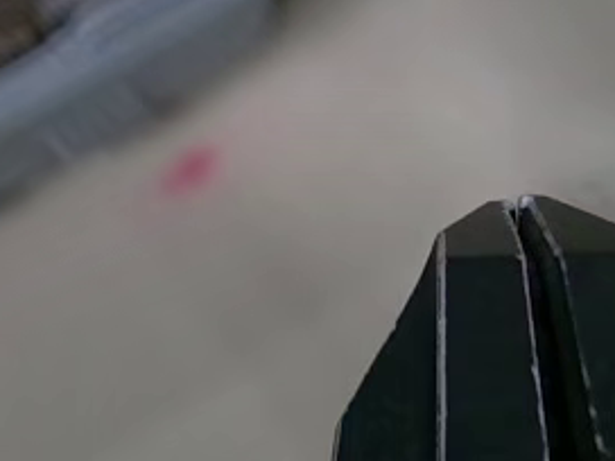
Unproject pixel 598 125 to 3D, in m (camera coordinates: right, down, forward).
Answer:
(0.040, -0.015, 0.119)

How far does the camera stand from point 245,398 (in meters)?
0.11

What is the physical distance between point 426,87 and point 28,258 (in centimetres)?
5.9

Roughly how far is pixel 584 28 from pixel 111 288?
0.248 feet

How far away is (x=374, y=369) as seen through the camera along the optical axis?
0.223ft

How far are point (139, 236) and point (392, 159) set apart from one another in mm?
36

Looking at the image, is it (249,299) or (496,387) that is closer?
(496,387)

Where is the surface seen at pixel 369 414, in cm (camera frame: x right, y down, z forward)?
(0.5, 1.3, 6.5)

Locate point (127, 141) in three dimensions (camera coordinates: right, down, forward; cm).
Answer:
(-2.5, -1.3, 13.1)

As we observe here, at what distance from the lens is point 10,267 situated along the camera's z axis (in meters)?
0.13

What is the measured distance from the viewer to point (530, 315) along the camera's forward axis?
0.228ft

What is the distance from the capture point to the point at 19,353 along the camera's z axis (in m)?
0.12

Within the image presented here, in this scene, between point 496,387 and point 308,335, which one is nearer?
point 496,387

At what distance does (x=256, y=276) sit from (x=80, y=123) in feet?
0.10

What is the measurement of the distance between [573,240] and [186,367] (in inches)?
2.30

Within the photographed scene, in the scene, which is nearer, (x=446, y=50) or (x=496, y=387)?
(x=496, y=387)

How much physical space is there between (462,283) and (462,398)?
0.01 metres

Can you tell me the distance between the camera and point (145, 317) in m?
0.12

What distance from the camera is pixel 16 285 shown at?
12.5cm

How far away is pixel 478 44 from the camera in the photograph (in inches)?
4.98

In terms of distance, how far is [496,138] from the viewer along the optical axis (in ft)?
0.40
